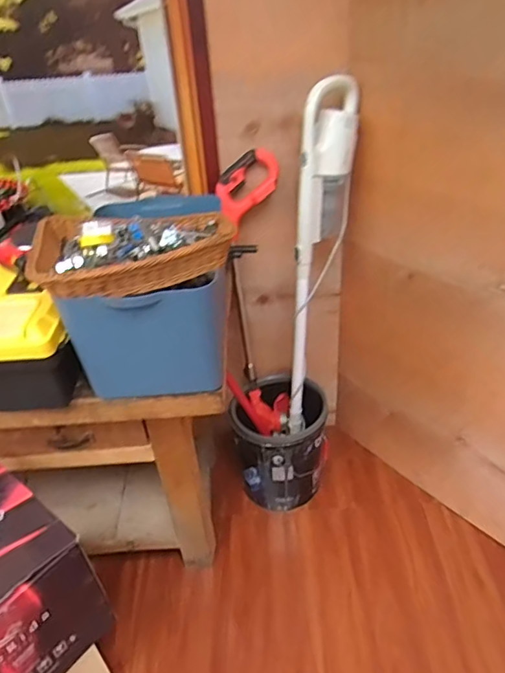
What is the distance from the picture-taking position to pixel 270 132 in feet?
4.261

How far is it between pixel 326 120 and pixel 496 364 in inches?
28.73

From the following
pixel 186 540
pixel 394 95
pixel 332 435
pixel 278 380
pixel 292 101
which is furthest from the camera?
pixel 332 435

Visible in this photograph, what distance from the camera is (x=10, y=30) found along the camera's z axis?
3.796 feet

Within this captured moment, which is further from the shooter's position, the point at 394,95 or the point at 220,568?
the point at 220,568

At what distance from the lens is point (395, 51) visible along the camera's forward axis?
108.0 cm

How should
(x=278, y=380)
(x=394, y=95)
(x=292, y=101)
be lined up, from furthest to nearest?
(x=278, y=380)
(x=292, y=101)
(x=394, y=95)

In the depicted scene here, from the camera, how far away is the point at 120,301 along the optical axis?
82.8 centimetres

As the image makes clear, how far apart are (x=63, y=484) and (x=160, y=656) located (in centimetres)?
57.3

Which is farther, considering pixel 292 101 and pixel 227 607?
pixel 227 607

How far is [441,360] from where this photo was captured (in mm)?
1425

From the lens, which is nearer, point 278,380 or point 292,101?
point 292,101

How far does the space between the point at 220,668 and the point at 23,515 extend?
0.701 meters

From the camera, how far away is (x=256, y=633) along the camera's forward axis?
4.535 ft

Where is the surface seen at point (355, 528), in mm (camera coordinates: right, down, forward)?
(321, 601, 1598)

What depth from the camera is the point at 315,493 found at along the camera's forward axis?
1.706 metres

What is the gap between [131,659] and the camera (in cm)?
133.7

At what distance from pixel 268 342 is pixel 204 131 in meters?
0.708

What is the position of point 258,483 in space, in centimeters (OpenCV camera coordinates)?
(1.8, 46.8, 162.8)

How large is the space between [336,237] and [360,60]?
42.3 centimetres

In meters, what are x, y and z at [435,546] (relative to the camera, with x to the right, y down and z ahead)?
(0.550, 0.632, 1.534)

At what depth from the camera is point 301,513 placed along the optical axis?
167.4 centimetres

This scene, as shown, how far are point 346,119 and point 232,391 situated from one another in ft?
2.714
